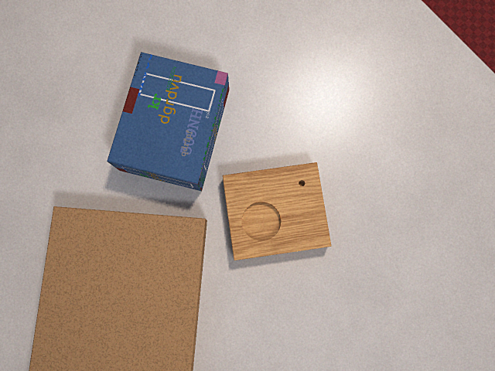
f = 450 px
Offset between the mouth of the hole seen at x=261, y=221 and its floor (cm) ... 0.5cm
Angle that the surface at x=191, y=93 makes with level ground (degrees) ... 0 degrees
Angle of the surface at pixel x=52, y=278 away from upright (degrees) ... 90 degrees
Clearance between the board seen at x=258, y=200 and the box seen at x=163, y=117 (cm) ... 1.5cm
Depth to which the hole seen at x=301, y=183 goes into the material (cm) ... 0.6cm
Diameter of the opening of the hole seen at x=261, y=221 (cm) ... 3.3cm
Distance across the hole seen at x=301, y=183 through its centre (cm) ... 0.5cm
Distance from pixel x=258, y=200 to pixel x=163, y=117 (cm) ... 10.4cm
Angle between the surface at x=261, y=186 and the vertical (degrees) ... 90 degrees
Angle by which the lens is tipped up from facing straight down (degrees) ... 9 degrees
